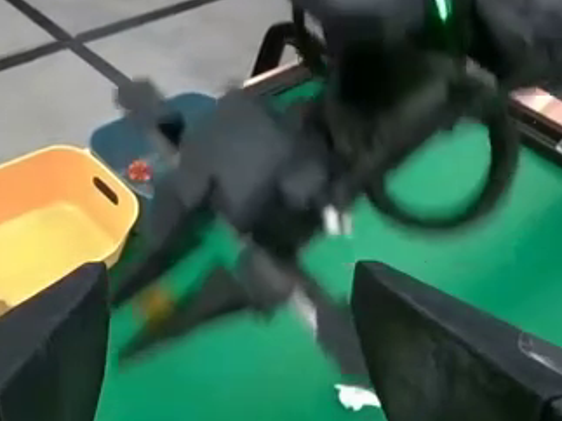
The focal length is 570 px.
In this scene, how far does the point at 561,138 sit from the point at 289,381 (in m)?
0.551

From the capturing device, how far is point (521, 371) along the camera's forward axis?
0.231ft

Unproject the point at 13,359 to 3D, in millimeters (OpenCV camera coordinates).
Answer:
(-31, 18, 62)

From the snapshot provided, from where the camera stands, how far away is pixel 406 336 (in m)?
0.090

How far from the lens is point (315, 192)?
0.764 feet

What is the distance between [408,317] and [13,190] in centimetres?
40.4

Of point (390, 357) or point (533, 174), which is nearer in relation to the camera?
point (390, 357)

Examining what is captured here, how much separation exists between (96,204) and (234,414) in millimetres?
196

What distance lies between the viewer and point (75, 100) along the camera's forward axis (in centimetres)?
184.7

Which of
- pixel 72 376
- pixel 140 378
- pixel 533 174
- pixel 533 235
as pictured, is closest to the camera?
pixel 72 376

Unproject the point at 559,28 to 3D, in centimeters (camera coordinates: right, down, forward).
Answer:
(11.4, -7.6, 25.5)

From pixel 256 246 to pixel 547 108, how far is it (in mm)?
713

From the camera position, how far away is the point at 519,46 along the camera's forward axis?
9.90 inches

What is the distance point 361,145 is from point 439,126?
42mm

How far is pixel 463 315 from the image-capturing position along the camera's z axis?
0.086 meters

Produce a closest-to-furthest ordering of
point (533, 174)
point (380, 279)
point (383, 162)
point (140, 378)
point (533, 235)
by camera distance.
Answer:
point (380, 279) < point (383, 162) < point (140, 378) < point (533, 235) < point (533, 174)

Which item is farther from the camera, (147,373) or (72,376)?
(147,373)

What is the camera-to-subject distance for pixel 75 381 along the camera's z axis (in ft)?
0.258

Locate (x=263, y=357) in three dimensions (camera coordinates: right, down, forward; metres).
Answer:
(-0.015, 0.111, 0.436)

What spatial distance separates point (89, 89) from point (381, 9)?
6.198 ft

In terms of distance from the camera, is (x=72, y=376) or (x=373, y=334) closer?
(x=72, y=376)

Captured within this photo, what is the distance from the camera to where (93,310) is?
8.6 cm

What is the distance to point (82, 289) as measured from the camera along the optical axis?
0.086 meters
